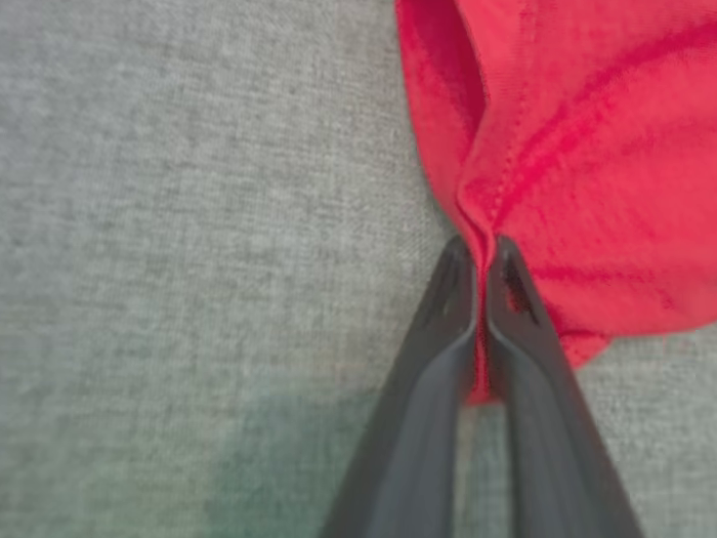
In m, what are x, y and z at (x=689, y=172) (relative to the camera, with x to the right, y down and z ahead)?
(0.071, -0.020, 0.094)

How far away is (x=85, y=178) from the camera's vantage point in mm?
90

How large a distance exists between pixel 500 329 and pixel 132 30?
8.3 cm

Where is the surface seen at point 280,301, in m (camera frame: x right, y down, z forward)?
(-0.012, 0.005, 0.087)

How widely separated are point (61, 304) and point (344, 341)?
43mm

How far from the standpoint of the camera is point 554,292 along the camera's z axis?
0.088 meters

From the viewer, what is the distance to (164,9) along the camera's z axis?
9.6 centimetres

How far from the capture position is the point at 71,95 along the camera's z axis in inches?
3.64

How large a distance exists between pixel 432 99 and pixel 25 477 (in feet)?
0.289

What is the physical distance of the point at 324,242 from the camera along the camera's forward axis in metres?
0.089

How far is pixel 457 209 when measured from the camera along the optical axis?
0.088 metres

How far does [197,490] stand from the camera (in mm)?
83

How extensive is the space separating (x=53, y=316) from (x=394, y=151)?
0.196 feet

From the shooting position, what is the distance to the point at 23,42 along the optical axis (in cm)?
9.4

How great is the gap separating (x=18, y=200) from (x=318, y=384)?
0.055 m

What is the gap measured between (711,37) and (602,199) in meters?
0.052

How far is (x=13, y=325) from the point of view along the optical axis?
8.6 centimetres

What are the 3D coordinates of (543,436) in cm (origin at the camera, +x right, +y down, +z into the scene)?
(2.3, 2.1, 6.2)
